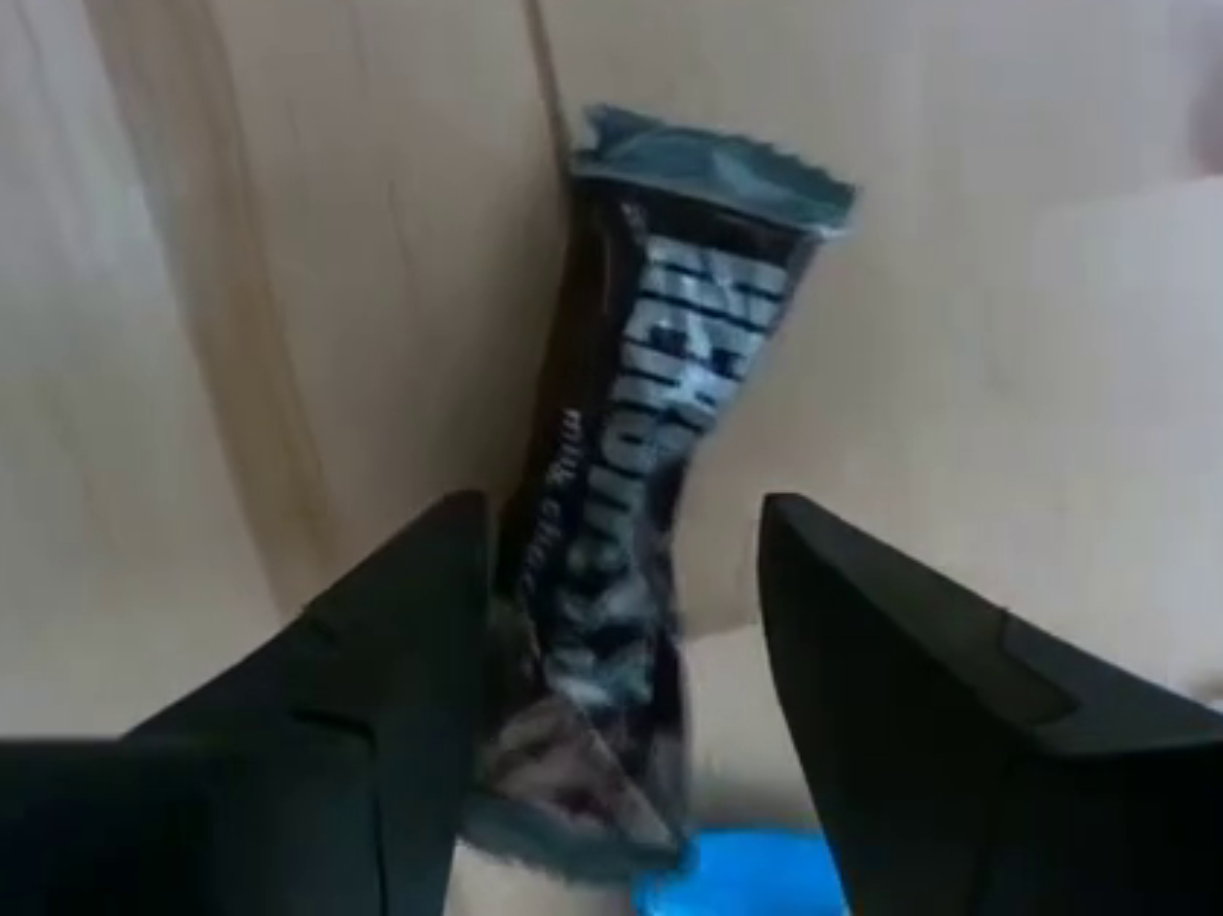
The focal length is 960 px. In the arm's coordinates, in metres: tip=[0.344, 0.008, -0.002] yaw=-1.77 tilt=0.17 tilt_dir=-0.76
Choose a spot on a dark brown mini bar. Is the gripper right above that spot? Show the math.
Dark brown mini bar: at (643, 462)
Spot straight below the gripper: (649, 549)
Error right in the picture: about -0.003 m
Error up in the picture: about 0.013 m
Picture right, in the arm's axes = (cos(yaw), sin(yaw)) = (cos(-1.77), sin(-1.77)) = (-0.198, -0.980)
Picture up, in the arm's axes = (-sin(yaw), cos(yaw)) = (0.980, -0.198)
Move = error right * picture right + error up * picture up = -0.003 * (-0.198, -0.980) + 0.013 * (0.980, -0.198) = (0.013, 0.000) m
Goal = tip + move = (0.344, 0.008) + (0.013, 0.000) = (0.357, 0.008) m
Length of the move = sqrt(0.013^2 + 0.000^2) = 0.013 m
Lined up (within 0.02 m)? 0.013 < 0.02, so yes
